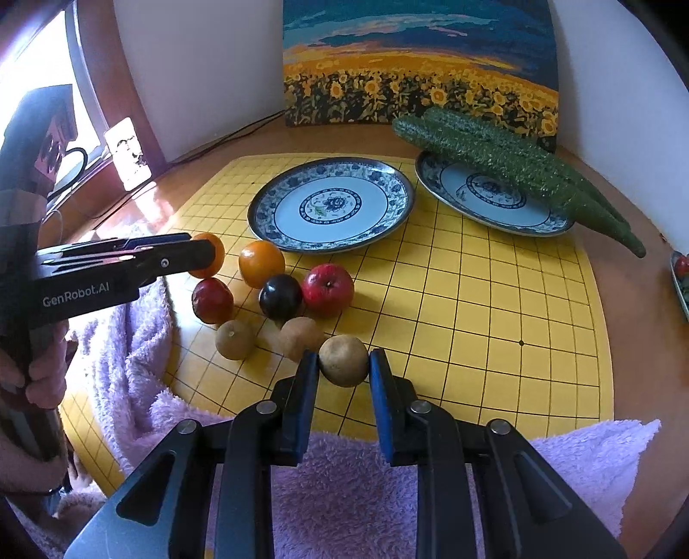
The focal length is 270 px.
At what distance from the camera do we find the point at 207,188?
304mm

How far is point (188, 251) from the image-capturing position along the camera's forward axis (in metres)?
0.134

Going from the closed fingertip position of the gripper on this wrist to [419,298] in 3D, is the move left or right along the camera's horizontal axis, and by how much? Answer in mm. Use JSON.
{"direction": "right", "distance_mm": 47}

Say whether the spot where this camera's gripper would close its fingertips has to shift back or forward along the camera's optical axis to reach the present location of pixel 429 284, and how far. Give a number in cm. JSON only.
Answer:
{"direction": "forward", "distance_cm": 4.4}

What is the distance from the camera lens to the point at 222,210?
26.2 cm

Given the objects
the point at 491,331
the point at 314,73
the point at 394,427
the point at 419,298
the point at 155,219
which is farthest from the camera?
the point at 314,73

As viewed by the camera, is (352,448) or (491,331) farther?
(491,331)

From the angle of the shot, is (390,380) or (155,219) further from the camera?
(155,219)

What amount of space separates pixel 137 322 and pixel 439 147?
0.321 meters

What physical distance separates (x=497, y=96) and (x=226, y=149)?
0.479 meters

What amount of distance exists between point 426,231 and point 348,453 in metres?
0.171

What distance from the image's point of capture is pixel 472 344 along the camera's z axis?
5.64 inches

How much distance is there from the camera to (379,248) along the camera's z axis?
19.7 centimetres

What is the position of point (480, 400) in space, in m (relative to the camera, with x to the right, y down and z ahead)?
(0.074, 0.061, 0.123)

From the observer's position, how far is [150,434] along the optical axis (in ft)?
0.351

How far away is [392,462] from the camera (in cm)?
6.4

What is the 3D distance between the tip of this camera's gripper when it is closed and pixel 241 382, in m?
0.068

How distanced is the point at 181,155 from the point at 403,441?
2.134 ft

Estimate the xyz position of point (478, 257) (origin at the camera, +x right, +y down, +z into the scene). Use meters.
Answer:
(0.101, -0.024, 0.182)

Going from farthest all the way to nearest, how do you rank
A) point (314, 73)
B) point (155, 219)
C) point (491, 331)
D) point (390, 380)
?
point (314, 73), point (155, 219), point (491, 331), point (390, 380)

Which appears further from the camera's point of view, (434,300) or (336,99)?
(336,99)

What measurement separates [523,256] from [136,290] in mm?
251

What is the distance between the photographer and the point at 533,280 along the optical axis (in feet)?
0.536

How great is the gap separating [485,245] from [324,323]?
0.139m

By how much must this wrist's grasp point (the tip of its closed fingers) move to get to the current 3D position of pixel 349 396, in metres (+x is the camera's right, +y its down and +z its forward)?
(0.001, 0.021, 0.006)

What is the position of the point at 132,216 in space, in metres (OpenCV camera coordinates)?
(-0.350, -0.120, 0.320)

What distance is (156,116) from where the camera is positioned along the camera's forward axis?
1.192ft
